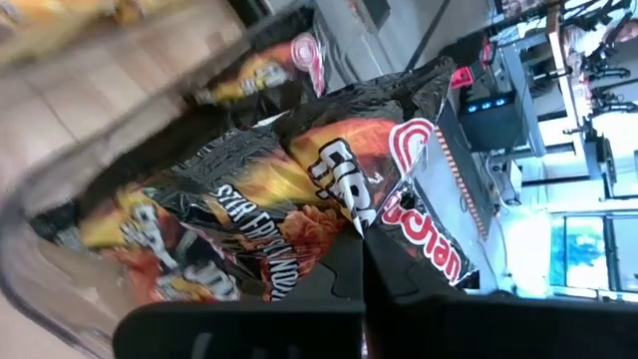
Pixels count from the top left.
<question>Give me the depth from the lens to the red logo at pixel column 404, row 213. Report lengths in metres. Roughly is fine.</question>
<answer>It's 0.11 metres away.</answer>
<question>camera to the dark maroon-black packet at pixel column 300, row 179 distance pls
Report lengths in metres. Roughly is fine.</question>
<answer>0.11 metres from the camera.</answer>
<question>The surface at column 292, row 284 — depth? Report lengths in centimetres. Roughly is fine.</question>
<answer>11 centimetres.</answer>
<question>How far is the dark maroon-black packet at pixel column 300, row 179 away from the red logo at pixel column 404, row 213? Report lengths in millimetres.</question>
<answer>~36 millimetres</answer>
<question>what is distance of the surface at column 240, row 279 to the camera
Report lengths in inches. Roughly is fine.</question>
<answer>Around 5 inches.</answer>
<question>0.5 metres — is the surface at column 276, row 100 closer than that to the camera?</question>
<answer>yes</answer>
